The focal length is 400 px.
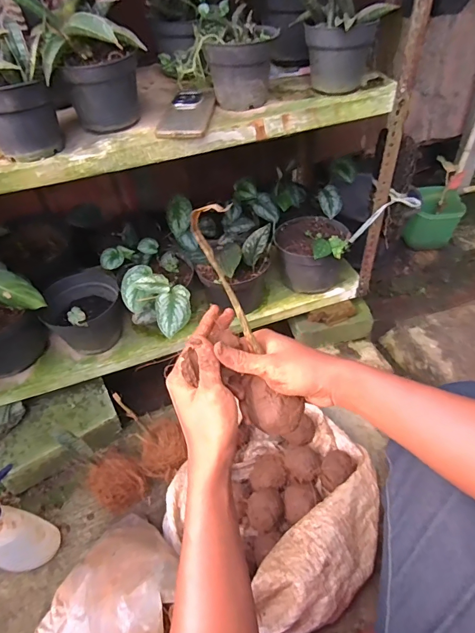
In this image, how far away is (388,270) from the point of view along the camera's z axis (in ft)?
4.216

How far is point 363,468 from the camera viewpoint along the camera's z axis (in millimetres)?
757

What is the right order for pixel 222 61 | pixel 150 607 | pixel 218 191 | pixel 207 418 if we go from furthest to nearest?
pixel 218 191
pixel 222 61
pixel 150 607
pixel 207 418

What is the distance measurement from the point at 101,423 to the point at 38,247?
0.507 m

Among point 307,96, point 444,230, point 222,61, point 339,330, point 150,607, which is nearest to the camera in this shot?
point 150,607

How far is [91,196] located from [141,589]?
3.225 feet

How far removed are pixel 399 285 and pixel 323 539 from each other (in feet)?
2.960

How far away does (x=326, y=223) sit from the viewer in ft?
3.295

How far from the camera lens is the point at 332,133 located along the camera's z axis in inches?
51.11

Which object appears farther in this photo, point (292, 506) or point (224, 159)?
point (224, 159)

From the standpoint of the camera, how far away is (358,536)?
67.8 centimetres

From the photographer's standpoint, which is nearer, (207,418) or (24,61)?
(207,418)

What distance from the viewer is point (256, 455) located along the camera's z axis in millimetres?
860

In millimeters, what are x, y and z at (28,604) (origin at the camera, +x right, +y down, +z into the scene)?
(-380, 526, 715)

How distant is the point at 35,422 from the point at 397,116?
972 millimetres

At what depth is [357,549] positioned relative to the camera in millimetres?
669

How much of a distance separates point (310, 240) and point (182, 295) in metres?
0.386

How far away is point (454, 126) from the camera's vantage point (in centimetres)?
130.8

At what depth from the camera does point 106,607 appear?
1.851 ft

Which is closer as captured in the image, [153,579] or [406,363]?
[153,579]

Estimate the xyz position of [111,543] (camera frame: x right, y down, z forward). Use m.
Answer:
(-0.213, 0.385, 0.667)

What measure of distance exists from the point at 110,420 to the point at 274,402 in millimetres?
592

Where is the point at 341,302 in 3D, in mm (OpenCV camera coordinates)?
(267, -34, 1022)
